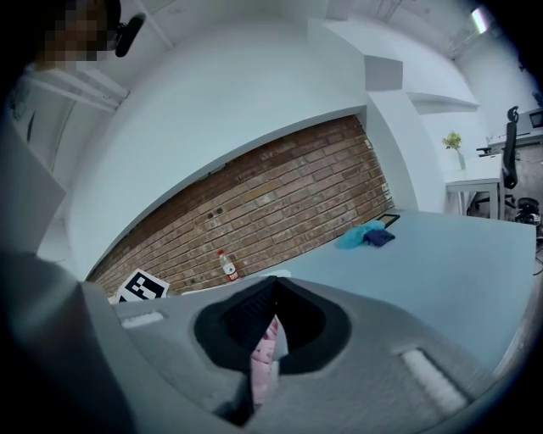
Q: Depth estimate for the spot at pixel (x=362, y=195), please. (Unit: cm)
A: Maybe 70.6 cm.
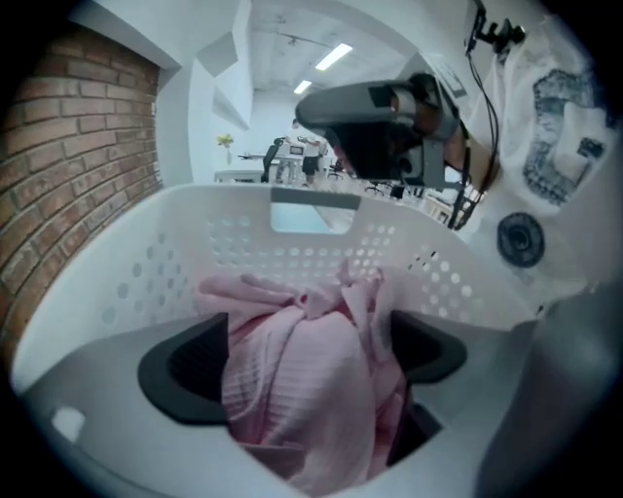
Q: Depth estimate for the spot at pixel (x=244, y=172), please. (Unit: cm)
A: Maybe 110.1 cm.
